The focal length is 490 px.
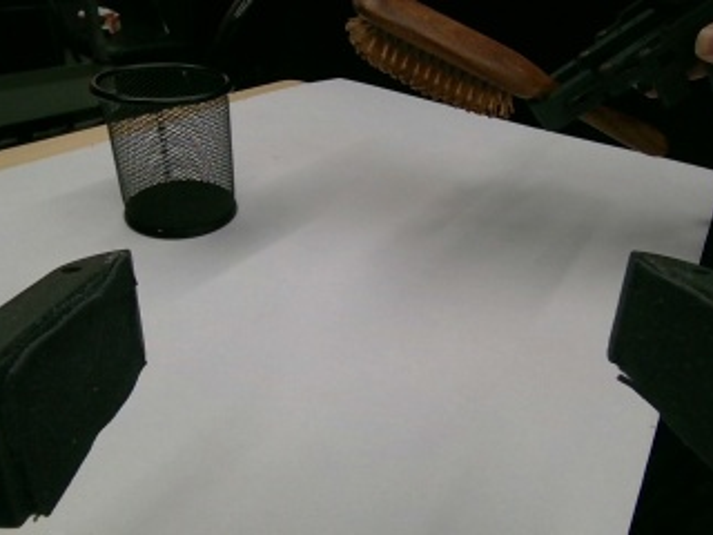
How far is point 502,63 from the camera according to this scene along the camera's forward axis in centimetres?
31.4

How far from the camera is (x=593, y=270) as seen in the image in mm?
352

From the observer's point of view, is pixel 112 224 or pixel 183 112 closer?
pixel 183 112

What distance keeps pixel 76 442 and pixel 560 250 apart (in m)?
0.360

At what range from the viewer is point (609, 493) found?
20.9 centimetres

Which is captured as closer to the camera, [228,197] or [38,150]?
[228,197]

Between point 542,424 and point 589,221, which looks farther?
point 589,221

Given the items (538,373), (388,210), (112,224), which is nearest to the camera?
(538,373)

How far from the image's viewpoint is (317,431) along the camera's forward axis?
0.729 ft

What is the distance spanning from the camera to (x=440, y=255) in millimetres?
352

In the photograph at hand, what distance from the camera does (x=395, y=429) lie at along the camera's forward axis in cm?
22.7

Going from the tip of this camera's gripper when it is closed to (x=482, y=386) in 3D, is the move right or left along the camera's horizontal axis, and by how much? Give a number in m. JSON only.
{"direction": "right", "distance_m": 0.058}

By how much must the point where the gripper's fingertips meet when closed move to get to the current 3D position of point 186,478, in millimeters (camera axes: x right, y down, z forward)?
(-78, 85, 86)

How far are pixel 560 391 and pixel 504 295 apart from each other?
80mm

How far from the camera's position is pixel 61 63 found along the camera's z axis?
1.679 metres

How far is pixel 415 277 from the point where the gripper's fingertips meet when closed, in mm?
218

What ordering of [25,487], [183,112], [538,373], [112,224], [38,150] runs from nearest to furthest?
[25,487] < [538,373] < [183,112] < [112,224] < [38,150]

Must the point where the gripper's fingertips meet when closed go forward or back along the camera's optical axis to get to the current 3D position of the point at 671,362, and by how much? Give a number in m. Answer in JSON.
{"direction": "back", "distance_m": 0.031}

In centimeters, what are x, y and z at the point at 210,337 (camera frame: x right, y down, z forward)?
(-8.1, 3.9, 26.5)

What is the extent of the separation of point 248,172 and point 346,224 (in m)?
0.119

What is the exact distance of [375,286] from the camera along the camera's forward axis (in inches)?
12.38

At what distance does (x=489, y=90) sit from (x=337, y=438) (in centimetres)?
24.0

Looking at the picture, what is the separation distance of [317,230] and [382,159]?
6.05 inches

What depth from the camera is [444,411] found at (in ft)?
0.781

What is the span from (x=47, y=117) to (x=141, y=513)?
6.134 feet

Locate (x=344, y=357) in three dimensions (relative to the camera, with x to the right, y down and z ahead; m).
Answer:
(-0.007, 0.049, 0.261)

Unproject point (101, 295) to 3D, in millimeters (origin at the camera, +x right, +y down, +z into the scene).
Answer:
(-41, 4, 77)
